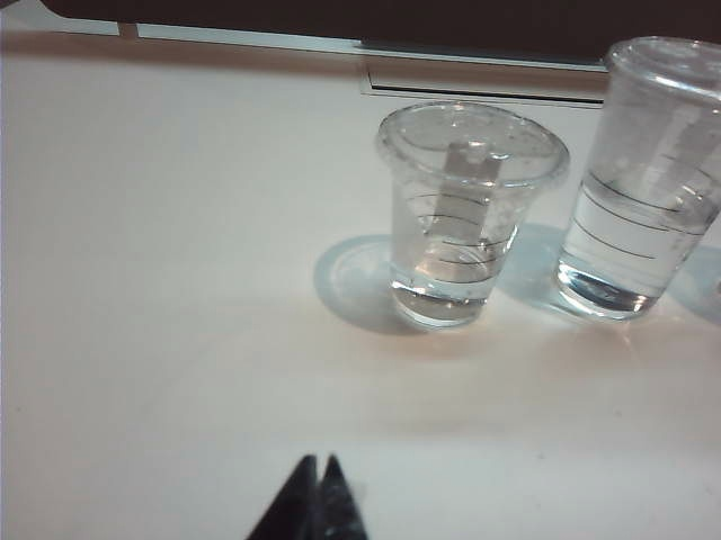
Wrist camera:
The shortest cup seen at (462, 214) sits 24.5 cm from the camera.
The arm's lateral step to align the jaws with the shortest cup seen at (462, 214) is 5.2 cm to the right.
